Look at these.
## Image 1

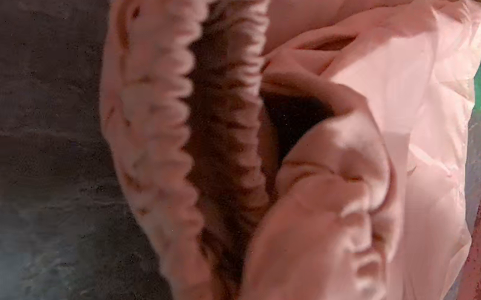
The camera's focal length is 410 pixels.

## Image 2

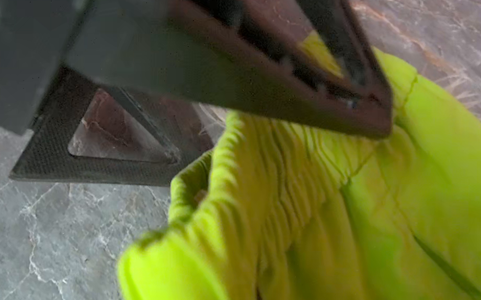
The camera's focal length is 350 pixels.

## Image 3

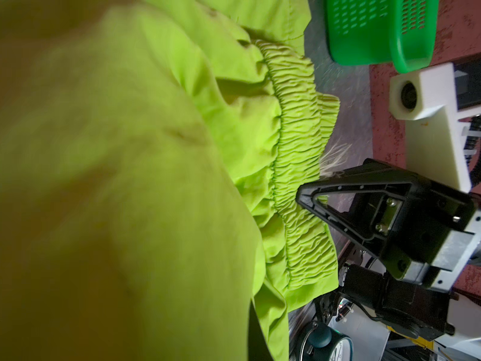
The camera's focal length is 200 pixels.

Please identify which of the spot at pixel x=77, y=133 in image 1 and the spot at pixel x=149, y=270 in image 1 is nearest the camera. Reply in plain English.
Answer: Looks like the spot at pixel x=77, y=133 in image 1.
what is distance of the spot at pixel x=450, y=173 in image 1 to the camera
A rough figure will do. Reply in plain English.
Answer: It's roughly 42 cm from the lens.
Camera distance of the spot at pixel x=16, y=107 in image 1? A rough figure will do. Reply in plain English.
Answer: Roughly 12 cm.
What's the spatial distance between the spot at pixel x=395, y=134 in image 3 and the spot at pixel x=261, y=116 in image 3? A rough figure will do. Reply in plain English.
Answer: Approximately 54 cm.
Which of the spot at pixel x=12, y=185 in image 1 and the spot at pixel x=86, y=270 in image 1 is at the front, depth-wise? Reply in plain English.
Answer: The spot at pixel x=12, y=185 in image 1 is closer to the camera.
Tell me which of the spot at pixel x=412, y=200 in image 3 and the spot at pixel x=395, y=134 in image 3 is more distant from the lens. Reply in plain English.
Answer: The spot at pixel x=395, y=134 in image 3, by depth.
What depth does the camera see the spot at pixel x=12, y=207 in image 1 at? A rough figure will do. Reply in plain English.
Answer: The camera is 12 cm from the spot at pixel x=12, y=207 in image 1.
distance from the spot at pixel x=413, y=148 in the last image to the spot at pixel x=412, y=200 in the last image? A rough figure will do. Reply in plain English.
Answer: Approximately 5 cm.
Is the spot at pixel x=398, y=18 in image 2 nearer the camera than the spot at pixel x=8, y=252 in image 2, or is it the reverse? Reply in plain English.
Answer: The spot at pixel x=8, y=252 in image 2.
